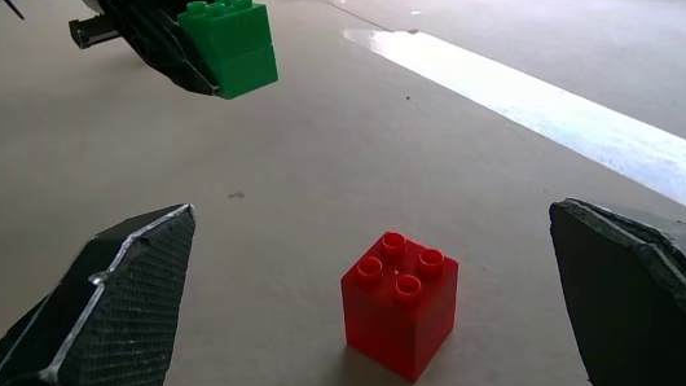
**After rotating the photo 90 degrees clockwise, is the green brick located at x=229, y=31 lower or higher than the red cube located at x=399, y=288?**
Higher

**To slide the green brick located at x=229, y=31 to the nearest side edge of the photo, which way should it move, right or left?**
Left

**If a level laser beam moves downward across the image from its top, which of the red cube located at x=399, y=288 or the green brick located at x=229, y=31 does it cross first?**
The green brick

